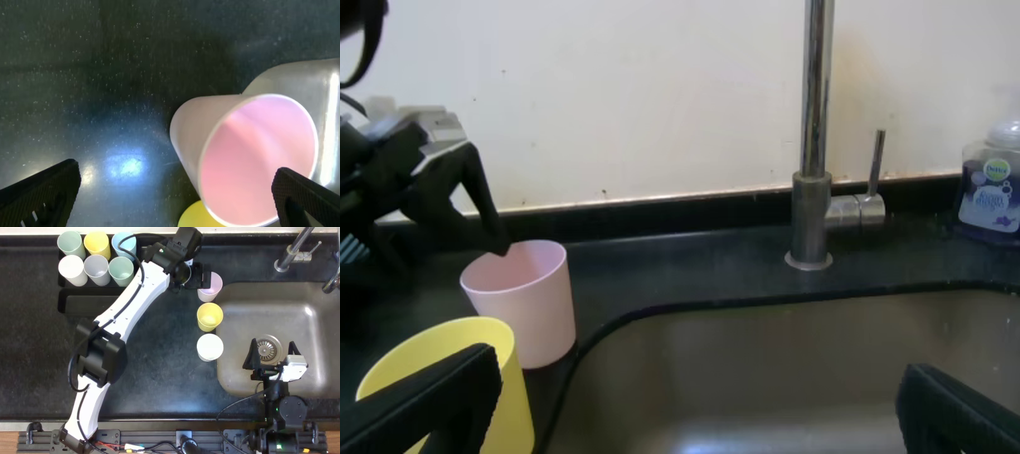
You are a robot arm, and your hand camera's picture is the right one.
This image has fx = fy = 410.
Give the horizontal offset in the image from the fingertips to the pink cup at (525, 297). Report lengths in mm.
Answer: 125mm left
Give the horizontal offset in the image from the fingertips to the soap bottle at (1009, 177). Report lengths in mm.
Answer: 295mm right
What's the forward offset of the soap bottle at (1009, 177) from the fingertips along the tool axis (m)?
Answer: 0.31m
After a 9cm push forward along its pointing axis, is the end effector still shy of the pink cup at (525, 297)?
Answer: yes
